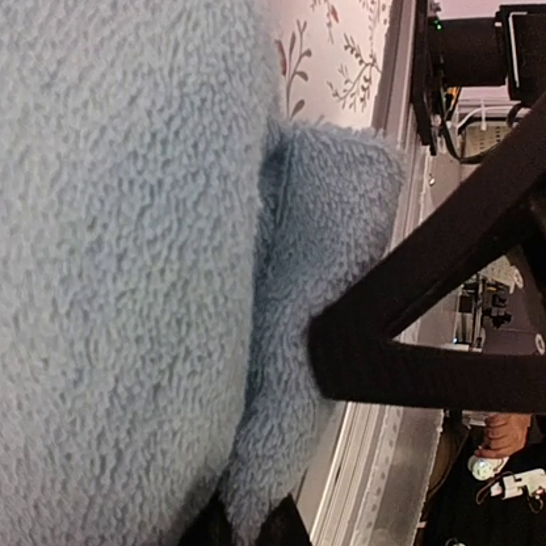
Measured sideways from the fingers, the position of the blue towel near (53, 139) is 1.0 in left.
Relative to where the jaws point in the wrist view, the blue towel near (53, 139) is 3.2 in up.
